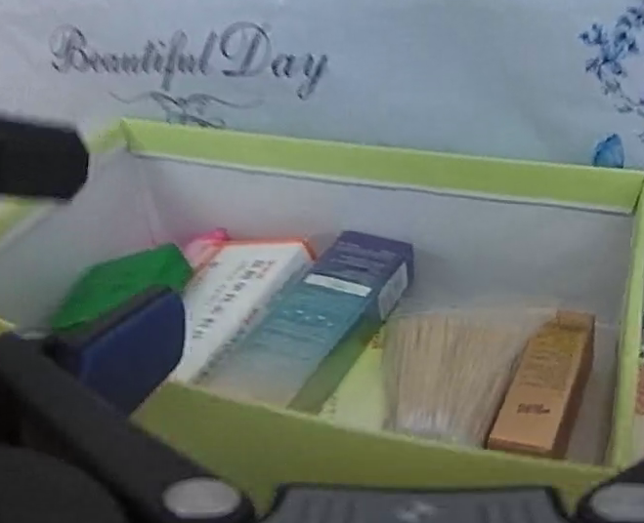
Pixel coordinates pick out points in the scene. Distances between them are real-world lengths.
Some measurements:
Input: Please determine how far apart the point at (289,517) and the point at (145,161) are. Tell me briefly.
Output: They're about 35.6 centimeters apart.
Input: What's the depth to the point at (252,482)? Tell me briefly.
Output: It's about 23.7 centimeters away.
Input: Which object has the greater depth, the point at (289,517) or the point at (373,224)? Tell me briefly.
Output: The point at (373,224) is more distant.
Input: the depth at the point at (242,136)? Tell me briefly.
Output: 35.5 centimeters or so.
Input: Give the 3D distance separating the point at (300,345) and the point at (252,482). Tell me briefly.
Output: 7.4 centimeters or so.
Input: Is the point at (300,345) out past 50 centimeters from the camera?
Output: No.
